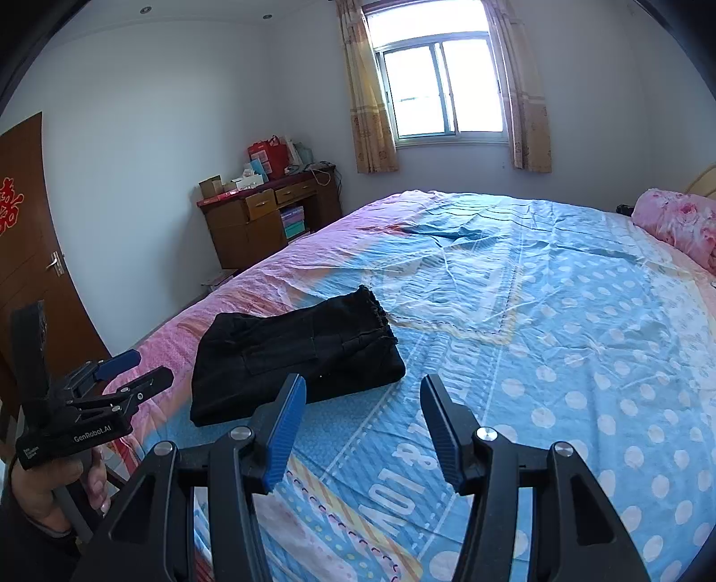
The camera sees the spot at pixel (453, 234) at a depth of 73.8 centimetres.
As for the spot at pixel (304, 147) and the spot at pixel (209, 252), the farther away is the spot at pixel (304, 147).
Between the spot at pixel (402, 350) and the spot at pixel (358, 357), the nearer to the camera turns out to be the spot at pixel (358, 357).
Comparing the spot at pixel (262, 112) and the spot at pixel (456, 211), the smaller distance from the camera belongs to the spot at pixel (456, 211).
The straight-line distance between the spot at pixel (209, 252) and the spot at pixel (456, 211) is 194.8 centimetres.
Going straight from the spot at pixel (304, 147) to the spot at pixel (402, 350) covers 266.0 centimetres.
